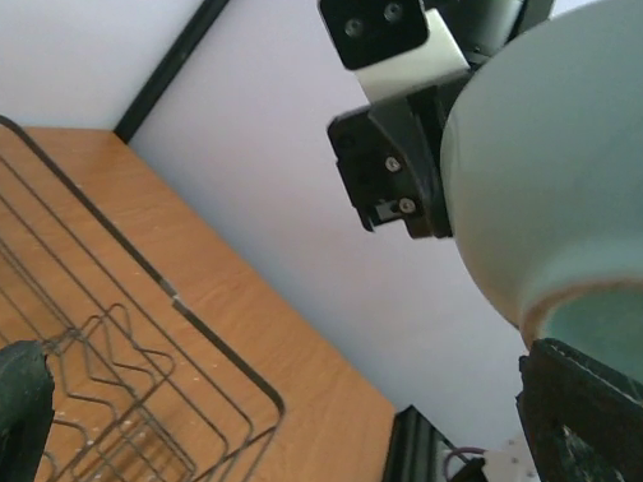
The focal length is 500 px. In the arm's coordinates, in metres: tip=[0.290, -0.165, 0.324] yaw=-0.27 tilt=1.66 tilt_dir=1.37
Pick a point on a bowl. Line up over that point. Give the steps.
Bowl: pixel (586, 137)
Going straight down, the gripper lands: below the picture
Gap right in the picture ≈ 0.033 m
Gap up in the picture ≈ 0.034 m
Picture right, in the arm's axes = (cos(yaw), sin(yaw)) = (cos(-0.27), sin(-0.27)) = (0.964, -0.267)
Picture up, in the arm's axes = (-sin(yaw), cos(yaw)) = (0.267, 0.964)
Move = gap right · picture right + gap up · picture up = 0.033 · (0.964, -0.267) + 0.034 · (0.267, 0.964) = (0.041, 0.024) m
New position = tip + move = (0.290, -0.165) + (0.041, 0.024) = (0.331, -0.141) m
Length of the move = √(0.041² + 0.024²) = 0.048 m
Already lined up (within 0.02 m)? 0.048 ≥ 0.02, so no
